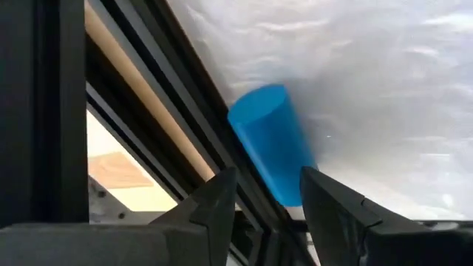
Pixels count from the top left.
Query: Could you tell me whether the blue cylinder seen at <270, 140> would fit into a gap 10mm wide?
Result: No
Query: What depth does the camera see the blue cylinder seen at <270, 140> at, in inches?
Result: ~4.0in
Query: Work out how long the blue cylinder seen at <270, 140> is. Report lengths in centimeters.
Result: ~6.2cm
